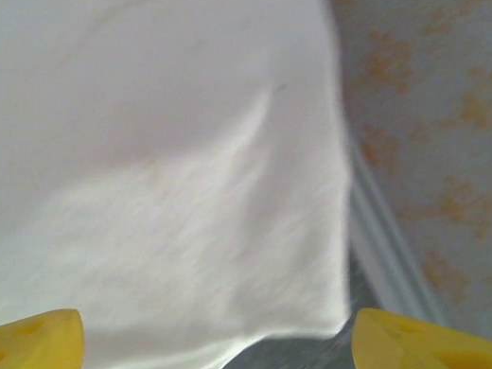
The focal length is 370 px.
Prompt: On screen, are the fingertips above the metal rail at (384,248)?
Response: No.

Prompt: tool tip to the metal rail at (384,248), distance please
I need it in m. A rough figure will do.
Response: 0.30 meters from the fingertips.

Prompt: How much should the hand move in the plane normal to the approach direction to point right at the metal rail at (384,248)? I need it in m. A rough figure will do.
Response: Aligning the claw with the metal rail at (384,248) in the gripper frame takes 0.16 meters right and 0.13 meters down.

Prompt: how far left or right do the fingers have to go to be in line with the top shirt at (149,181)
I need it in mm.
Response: Roughly 37 millimeters left for the top shirt at (149,181).

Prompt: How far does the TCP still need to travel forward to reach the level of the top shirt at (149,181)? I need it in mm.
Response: That'd be 112 millimeters.

